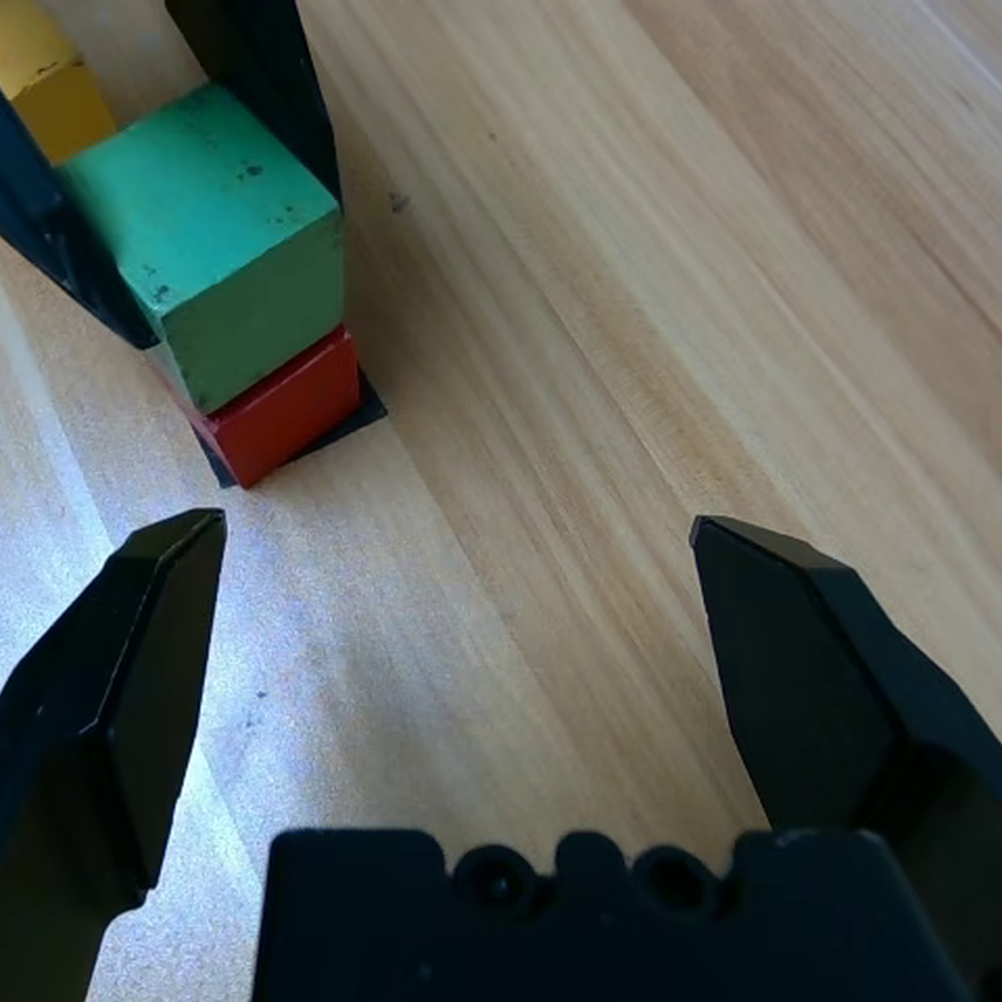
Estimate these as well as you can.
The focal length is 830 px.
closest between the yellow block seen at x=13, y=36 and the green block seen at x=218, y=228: green block
